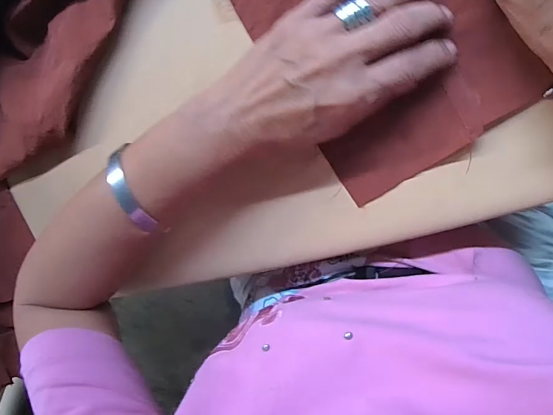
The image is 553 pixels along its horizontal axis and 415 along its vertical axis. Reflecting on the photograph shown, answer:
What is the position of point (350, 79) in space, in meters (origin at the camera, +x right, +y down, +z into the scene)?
(0.034, -0.061, 0.173)

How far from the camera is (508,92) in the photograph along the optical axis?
0.625ft

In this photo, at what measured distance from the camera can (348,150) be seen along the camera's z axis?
8.89 inches

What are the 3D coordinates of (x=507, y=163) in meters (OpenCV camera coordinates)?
(0.143, -0.028, 0.206)

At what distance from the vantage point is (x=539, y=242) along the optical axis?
0.322 metres

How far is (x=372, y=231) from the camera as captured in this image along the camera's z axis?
0.784 feet

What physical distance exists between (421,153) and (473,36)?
80mm

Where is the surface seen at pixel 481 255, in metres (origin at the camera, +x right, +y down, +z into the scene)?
(0.155, 0.039, 0.260)

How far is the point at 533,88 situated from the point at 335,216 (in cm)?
15.2

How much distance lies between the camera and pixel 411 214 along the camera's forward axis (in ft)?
0.754

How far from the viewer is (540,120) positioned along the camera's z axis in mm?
192

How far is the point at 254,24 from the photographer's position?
21.5 cm

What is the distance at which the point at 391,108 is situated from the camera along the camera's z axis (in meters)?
0.208

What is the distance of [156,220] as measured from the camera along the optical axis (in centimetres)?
21.3

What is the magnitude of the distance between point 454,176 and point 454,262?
80 mm
